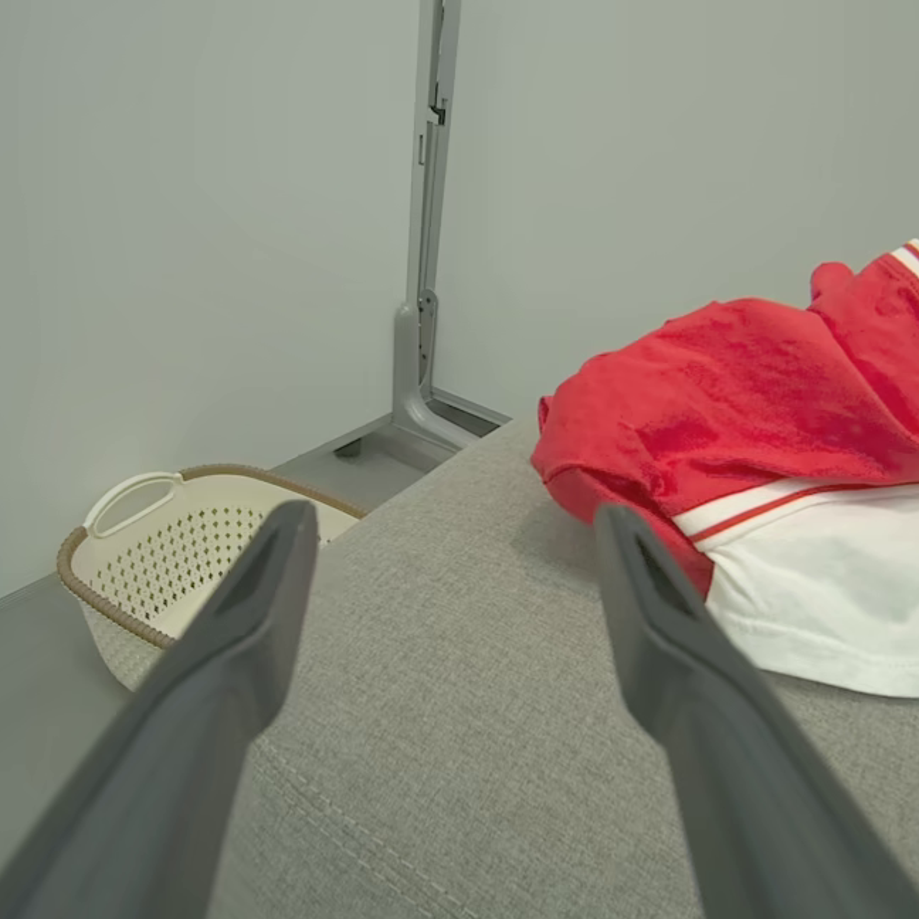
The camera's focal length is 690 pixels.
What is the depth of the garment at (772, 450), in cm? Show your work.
Physical size: about 17.4 cm
Edges: (720, 304), (859, 689)
Size in the image = sqrt((859 - 720)^2 + (689 - 304)^2) = 409 px
Depth = focal length * physical size / size in the image = 690 * 17.4 / 409 = 29.4 cm
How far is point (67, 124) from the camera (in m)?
0.533
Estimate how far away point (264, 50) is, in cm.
64.6
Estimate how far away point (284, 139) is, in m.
0.702
